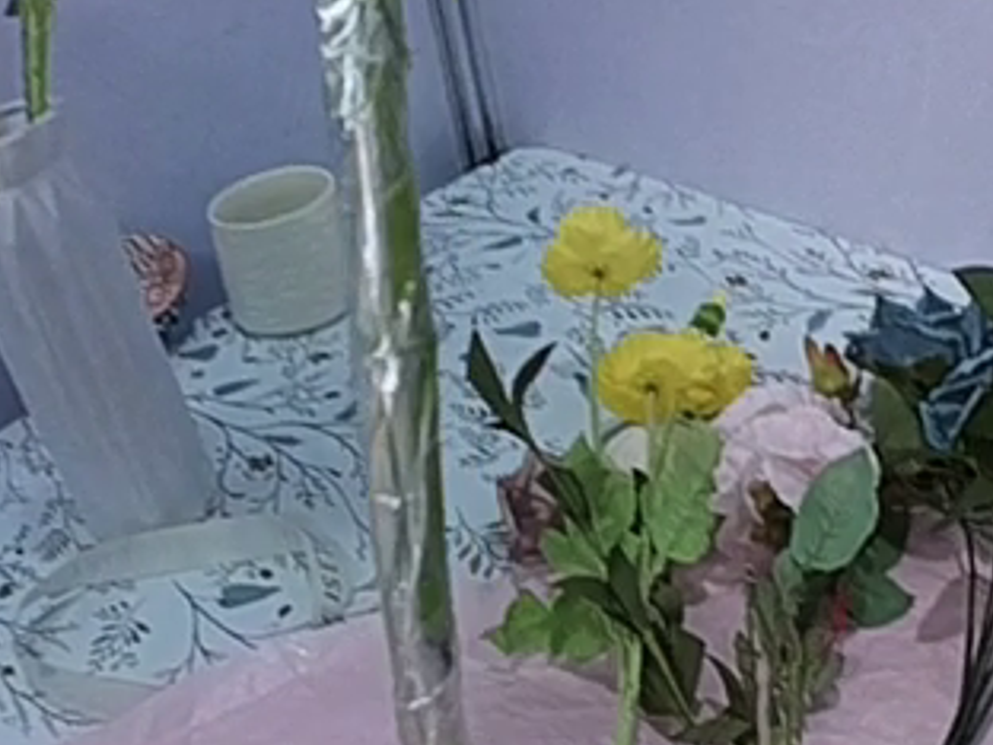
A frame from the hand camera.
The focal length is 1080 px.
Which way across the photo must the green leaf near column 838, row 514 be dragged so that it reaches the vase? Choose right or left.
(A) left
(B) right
(A)
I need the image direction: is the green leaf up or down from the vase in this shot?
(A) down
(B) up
(A)
